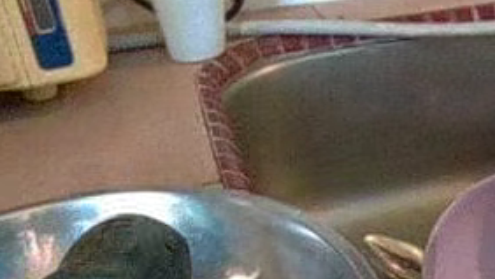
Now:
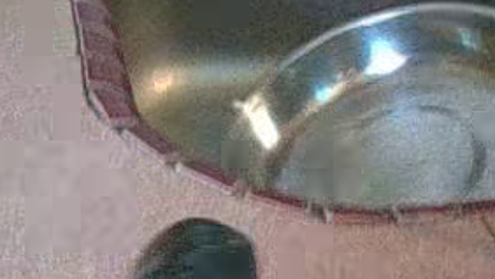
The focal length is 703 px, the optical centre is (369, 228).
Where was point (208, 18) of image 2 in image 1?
[332, 168]
